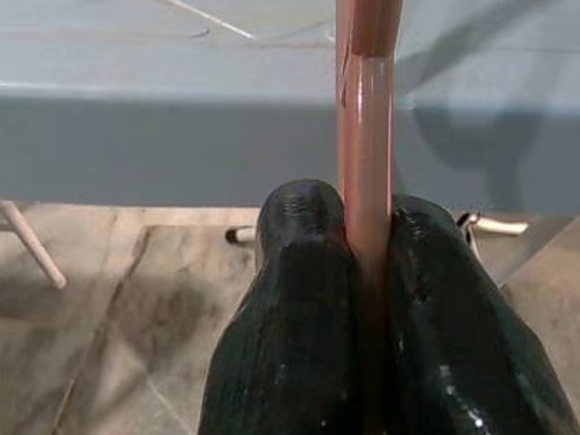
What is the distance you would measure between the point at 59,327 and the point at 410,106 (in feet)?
3.122

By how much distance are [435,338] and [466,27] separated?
16.0 cm

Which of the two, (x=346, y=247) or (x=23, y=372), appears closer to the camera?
(x=346, y=247)

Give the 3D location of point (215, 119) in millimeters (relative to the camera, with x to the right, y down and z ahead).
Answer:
(-21, -28, 161)

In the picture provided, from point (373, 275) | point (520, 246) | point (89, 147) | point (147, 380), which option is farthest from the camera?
point (147, 380)

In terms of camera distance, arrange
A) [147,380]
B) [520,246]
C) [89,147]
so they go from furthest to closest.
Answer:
[147,380]
[520,246]
[89,147]

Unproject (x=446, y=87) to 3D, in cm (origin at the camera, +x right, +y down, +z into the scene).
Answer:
(4.6, -3.9, 16.8)

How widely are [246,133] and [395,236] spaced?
9.1cm

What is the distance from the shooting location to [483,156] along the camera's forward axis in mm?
161

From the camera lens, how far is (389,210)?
8.1 centimetres

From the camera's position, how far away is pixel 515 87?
0.168 m

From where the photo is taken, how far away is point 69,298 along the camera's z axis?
1.031 meters

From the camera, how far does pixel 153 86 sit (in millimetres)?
167

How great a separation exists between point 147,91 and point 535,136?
11.0 cm

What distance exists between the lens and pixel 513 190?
168 mm

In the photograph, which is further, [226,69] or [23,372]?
[23,372]

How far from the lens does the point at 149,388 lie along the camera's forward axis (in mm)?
913

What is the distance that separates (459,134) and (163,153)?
8.3 cm

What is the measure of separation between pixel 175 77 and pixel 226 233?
3.201 feet

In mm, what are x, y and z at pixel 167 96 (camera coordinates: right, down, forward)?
(-34, -34, 164)

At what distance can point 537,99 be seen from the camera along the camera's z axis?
165 mm

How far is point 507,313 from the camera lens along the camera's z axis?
0.065m

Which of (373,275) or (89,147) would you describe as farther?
(89,147)
